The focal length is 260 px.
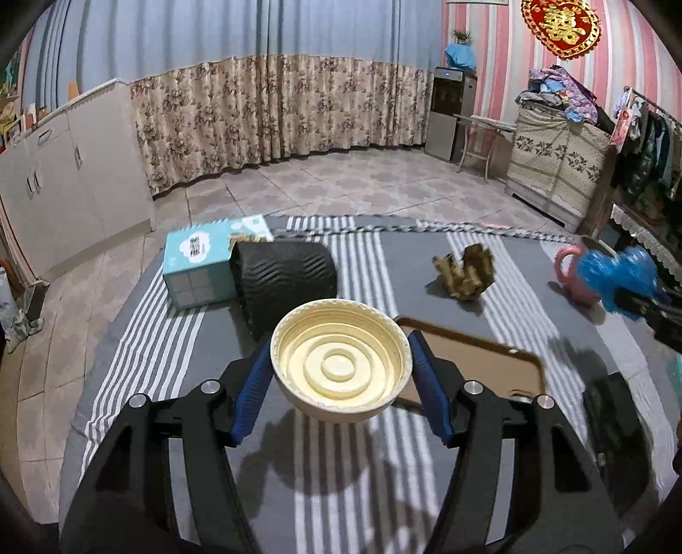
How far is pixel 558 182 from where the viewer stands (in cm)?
138.4

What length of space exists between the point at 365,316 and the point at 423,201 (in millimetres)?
1614

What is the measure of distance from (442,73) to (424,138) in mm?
829

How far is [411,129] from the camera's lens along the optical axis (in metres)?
2.51

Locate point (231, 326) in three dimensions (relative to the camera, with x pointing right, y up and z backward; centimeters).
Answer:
(-9.4, -4.7, -21.0)

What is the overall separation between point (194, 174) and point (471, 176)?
238.8 centimetres

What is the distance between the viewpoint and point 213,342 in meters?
0.19

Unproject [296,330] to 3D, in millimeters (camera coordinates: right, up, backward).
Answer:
(-19, -26, -112)

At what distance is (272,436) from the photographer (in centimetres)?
14.1

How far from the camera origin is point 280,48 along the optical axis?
1461 mm

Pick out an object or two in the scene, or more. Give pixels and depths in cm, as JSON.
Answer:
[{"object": "teal box", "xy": [196, 269], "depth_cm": 20.1}, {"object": "cream round plastic lid", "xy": [341, 367], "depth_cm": 10.2}, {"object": "crumpled brown paper scrap", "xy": [465, 273], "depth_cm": 22.9}, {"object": "black ribbed cylinder", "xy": [286, 277], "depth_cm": 18.5}]

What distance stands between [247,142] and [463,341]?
84.27 inches

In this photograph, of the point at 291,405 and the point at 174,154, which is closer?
the point at 291,405

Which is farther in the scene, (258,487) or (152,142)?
(152,142)

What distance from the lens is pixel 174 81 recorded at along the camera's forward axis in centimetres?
120.3

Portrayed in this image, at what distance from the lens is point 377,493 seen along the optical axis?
11.4 centimetres

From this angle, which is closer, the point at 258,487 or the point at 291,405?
the point at 258,487

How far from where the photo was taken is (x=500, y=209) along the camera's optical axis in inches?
63.08
